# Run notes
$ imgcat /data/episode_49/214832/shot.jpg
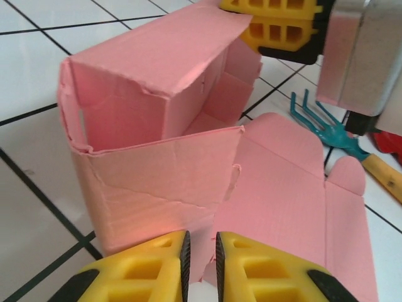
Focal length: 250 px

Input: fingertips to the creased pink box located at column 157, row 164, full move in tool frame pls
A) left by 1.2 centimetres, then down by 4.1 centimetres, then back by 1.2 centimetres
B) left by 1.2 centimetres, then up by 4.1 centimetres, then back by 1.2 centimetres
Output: B)
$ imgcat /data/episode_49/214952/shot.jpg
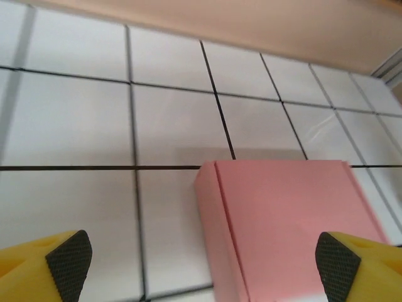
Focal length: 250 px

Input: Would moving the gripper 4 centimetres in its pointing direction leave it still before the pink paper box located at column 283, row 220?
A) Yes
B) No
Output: A)
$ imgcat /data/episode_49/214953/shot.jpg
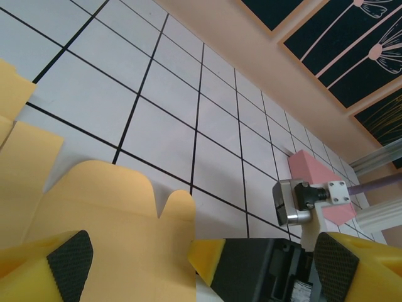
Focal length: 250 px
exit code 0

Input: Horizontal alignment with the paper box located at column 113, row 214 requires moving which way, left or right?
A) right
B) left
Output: B)
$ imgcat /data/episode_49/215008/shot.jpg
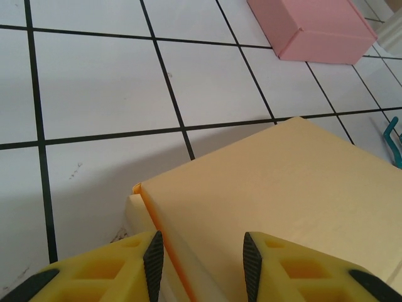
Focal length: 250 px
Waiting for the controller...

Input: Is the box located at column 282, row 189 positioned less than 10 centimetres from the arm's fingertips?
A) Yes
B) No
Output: A)
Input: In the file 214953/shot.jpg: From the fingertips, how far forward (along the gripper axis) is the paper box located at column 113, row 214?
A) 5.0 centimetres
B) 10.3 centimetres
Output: B)
